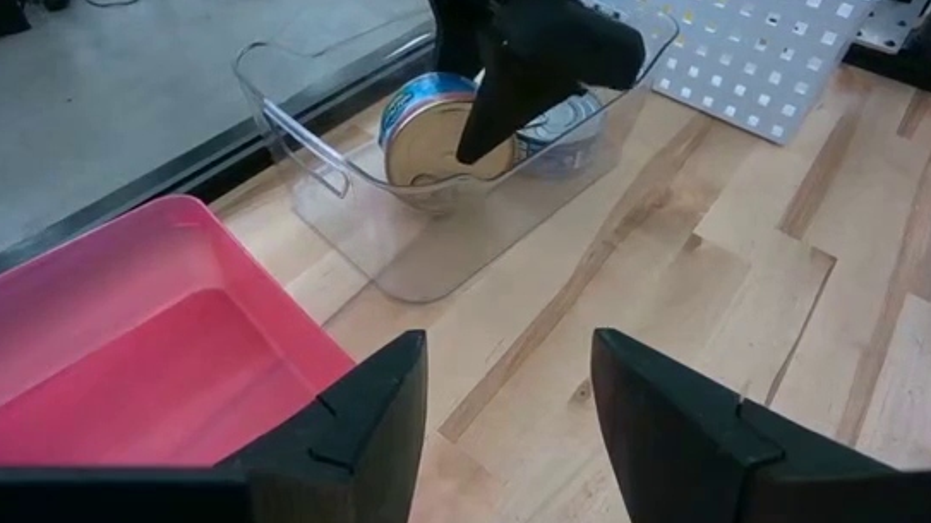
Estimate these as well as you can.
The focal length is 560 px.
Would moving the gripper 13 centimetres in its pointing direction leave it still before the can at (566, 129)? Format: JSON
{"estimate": true}

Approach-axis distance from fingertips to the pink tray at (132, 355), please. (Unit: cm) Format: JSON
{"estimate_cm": 17.1}

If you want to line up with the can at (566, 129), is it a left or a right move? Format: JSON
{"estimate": "right"}

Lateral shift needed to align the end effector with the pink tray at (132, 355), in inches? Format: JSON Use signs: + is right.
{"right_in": -7.7}

